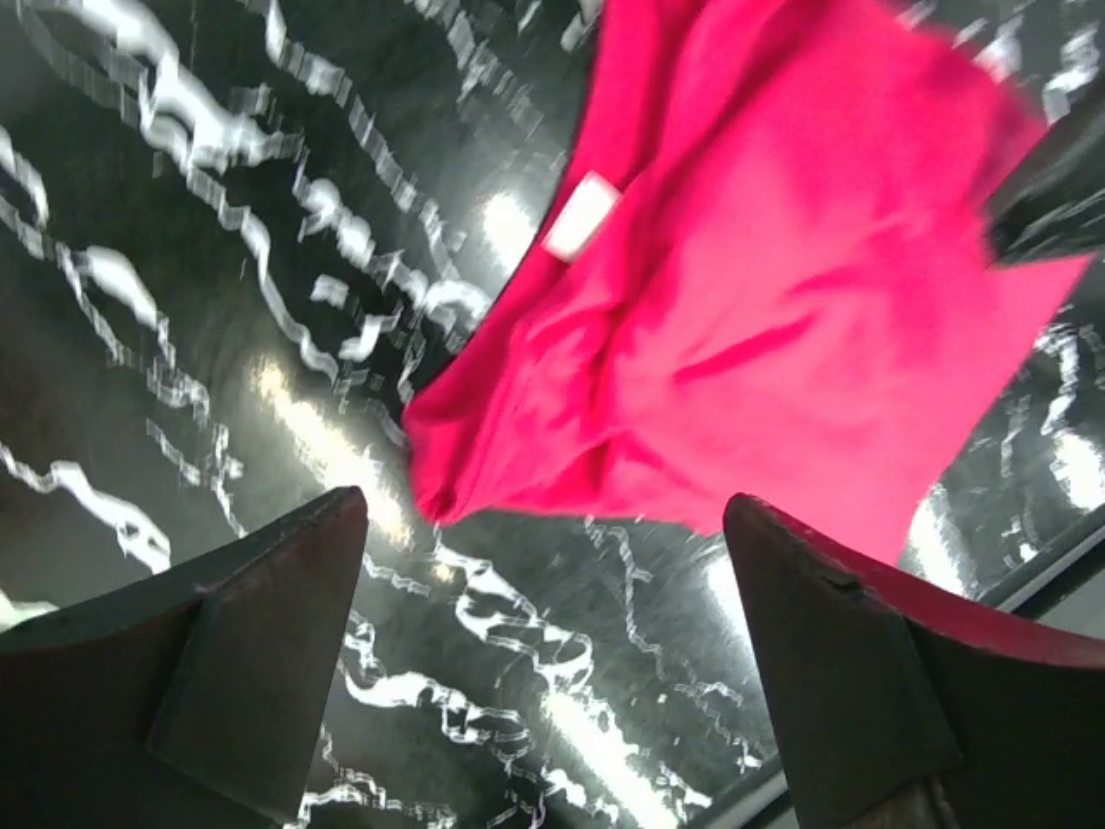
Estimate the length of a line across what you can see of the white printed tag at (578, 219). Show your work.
Real size ≈ 3.0 cm
Edges: (555, 254), (605, 182)
Size in pixels = √((605 - 555)² + (254 - 182)²) = 88 px
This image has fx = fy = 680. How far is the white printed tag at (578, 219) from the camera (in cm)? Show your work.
Distance = focal length × real size / size in pixels = 680 × 3.0 / 88 = 23.2 cm
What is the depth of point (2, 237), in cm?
20.4
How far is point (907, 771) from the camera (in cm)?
7.6
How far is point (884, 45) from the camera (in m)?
0.23
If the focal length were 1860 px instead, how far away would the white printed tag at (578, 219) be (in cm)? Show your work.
Distance = focal length × real size / size in pixels = 1860 × 3.0 / 88 = 63.4 cm
